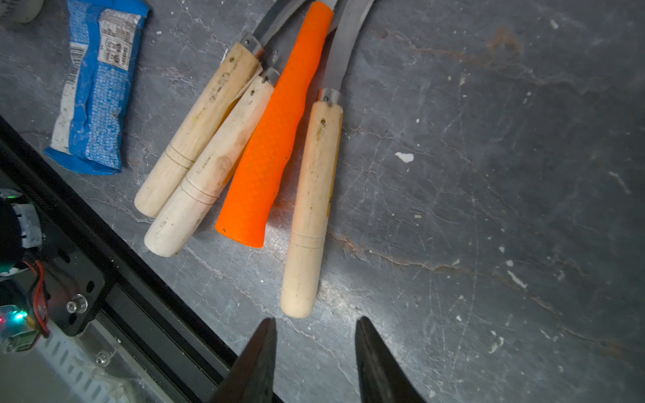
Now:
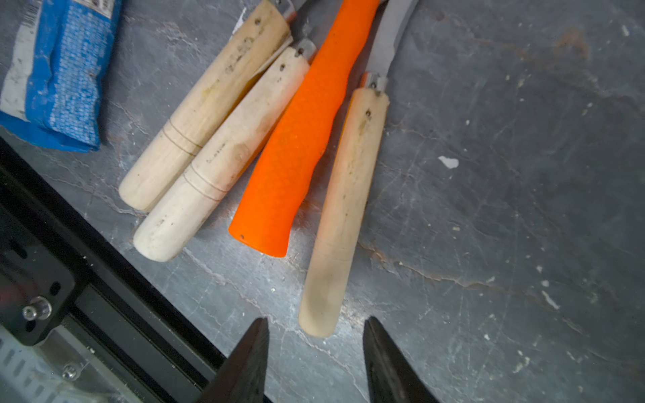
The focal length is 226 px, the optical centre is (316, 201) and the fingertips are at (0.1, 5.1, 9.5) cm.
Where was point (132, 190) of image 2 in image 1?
[143, 201]
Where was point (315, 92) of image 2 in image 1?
[276, 109]
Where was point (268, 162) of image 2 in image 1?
[242, 168]
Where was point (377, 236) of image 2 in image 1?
[348, 228]
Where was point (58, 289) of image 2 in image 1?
[92, 287]
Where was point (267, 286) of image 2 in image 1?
[256, 278]
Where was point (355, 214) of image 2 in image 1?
[319, 207]
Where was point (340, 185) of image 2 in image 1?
[305, 184]
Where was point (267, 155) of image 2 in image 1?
[242, 163]
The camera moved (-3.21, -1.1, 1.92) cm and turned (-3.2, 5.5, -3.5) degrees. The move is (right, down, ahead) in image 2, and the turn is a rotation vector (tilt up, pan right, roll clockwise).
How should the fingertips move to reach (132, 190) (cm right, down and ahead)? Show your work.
Match in image 1: (143, 201)
Lens distortion: small
With the camera's turn undone = (143, 201) rotated by (3.2, -5.5, 3.5) degrees = (106, 176)
Parallax in x = 106 - 132 = -26 px
Pixels from centre = 106 - 316 = -210 px
Depth = (focal length * move right - pixels from centre * move ahead) / parallax = (226 * (-3.21) - (-210) * 1.92) / (-26) = (-725.46 - (-403.2)) / (-26) = -322.26 / (-26) = 12.4 cm
Right of the camera = (x - centre x) * depth / focal length = (132 - 316) * 12.4 / 226 = -10.1 cm
Down from the camera = (y - centre y) * depth / focal length = (190 - 201) * 12.4 / 226 = -0.6 cm
From the fingertips = (right, down, depth) - fingertips = (-10.1, -0.6, 12.4) - (0.1, 5.1, 9.5) = (-10.2, -5.7, 2.9) cm
Between the fingers? no
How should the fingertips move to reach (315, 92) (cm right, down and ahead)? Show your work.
Match in image 1: (276, 109)
Lens distortion: small
With the camera's turn undone = (276, 109) rotated by (3.2, -5.5, 3.5) degrees = (258, 89)
Parallax in x = 258 - 315 = -57 px
Pixels from centre = 258 - 316 = -58 px
Depth = (focal length * move right - pixels from centre * move ahead) / parallax = (226 * (-3.21) - (-58) * 1.92) / (-57) = (-725.46 - (-111.36)) / (-57) = -614.1 / (-57) = 10.8 cm
Right of the camera: about -0.1 cm
Down from the camera: about -4.9 cm
From the fingertips = (right, down, depth) - fingertips = (-0.1, -4.9, 10.8) - (0.1, 5.1, 9.5) = (-0.2, -10.0, 1.3) cm
Between the fingers? no
